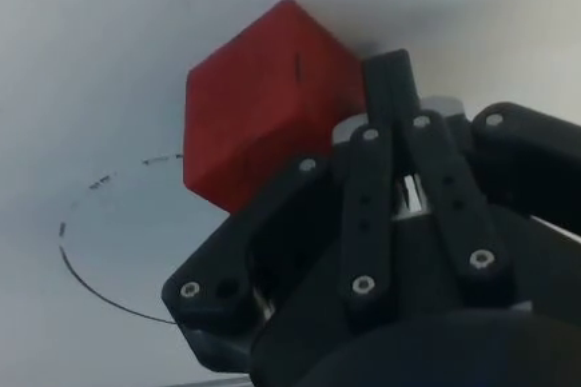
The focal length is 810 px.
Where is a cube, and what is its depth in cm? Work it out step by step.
Position in the image: (274, 115)
Edges: (183, 169), (344, 45)
Size in the image = √((344 - 183)² + (169 - 45)²) = 203 px
Physical size ≈ 6.6 cm
Depth = focal length · physical size / size in the image = 810 · 6.6 / 203 = 26.3 cm
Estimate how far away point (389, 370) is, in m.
0.12
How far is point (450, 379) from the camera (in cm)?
11.0
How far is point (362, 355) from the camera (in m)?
0.12
